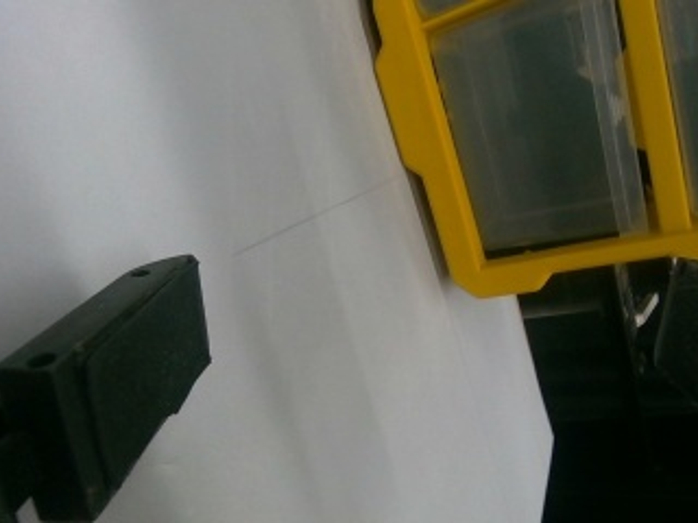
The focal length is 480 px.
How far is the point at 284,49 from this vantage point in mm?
170

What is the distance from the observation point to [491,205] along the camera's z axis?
0.771 feet

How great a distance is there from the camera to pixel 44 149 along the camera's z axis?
0.098 m

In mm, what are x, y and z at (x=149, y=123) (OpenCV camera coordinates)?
(-48, -33, 119)

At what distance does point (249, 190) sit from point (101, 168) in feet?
0.145

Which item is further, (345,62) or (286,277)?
(345,62)

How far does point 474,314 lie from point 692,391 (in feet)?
0.703

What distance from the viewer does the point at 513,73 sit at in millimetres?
210

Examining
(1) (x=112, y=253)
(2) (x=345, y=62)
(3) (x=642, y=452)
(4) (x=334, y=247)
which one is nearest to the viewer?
(1) (x=112, y=253)

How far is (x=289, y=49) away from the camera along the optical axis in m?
0.172

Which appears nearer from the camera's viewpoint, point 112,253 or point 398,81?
point 112,253

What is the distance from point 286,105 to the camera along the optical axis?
0.166 m

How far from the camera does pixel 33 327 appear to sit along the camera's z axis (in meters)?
0.090

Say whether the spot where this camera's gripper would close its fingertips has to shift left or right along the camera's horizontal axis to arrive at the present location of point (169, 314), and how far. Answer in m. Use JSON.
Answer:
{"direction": "left", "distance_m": 0.048}

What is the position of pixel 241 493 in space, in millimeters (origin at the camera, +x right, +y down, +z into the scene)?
(-27, 59, 122)

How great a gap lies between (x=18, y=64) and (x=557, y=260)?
0.207 m

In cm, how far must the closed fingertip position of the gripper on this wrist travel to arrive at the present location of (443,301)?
14.8

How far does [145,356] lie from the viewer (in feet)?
0.239

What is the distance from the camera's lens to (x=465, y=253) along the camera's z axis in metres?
0.236

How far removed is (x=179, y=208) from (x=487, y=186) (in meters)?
0.159

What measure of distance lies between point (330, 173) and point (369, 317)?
2.28 inches

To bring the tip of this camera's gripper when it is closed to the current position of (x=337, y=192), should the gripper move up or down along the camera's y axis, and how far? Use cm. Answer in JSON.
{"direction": "up", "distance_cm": 3.3}

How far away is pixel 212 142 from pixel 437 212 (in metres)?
0.131

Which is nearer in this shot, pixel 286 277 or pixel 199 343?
pixel 199 343

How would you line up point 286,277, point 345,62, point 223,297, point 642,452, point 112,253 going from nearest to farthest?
1. point 112,253
2. point 223,297
3. point 286,277
4. point 345,62
5. point 642,452

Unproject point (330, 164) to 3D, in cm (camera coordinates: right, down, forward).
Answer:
(-0.7, -3.7, 18.3)

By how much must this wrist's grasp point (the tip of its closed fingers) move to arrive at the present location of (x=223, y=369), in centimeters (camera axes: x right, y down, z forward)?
(-5.1, 2.1, 1.4)
